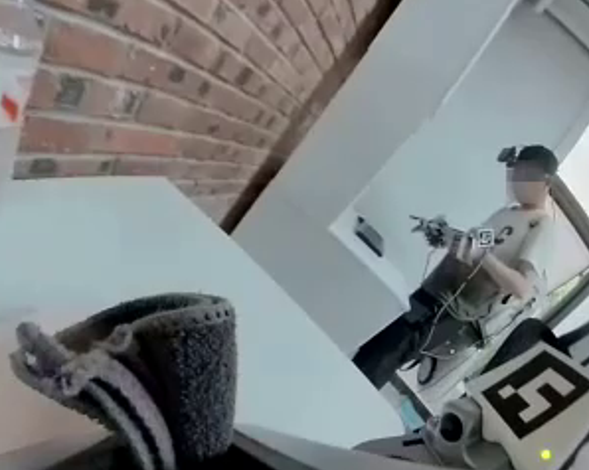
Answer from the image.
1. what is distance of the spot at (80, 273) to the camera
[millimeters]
It's roughly 233 millimeters from the lens.
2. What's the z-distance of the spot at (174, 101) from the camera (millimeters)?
That's 471 millimeters.
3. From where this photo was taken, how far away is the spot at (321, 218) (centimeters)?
It's 101.2 centimeters away.
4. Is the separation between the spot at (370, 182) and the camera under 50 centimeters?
No.
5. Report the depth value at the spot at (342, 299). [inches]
Looks like 40.9 inches.
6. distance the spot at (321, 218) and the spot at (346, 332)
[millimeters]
It's about 404 millimeters.
